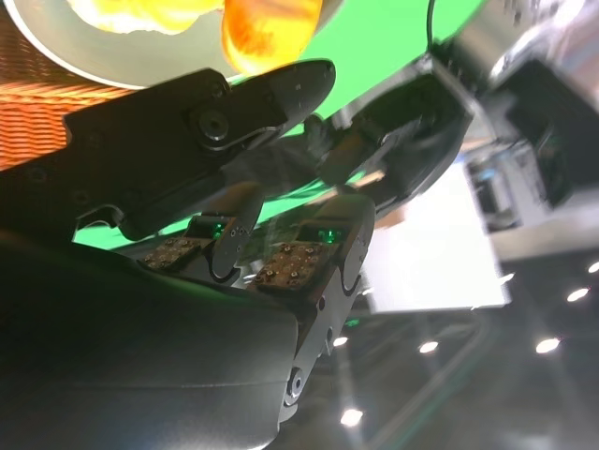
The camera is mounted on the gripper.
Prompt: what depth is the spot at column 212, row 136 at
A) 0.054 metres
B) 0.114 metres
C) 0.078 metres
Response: C

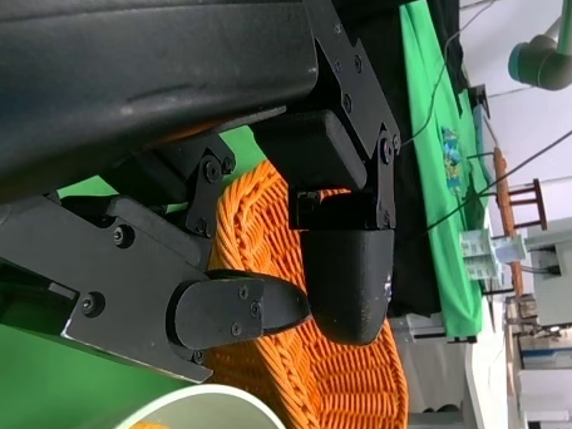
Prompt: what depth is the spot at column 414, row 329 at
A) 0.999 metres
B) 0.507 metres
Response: A

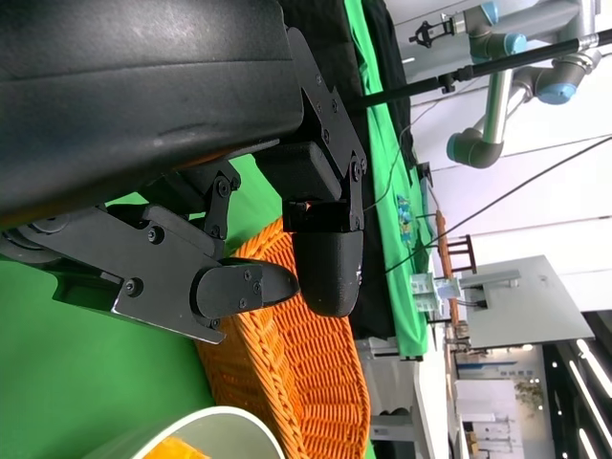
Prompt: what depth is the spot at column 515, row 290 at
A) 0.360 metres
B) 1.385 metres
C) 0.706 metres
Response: B

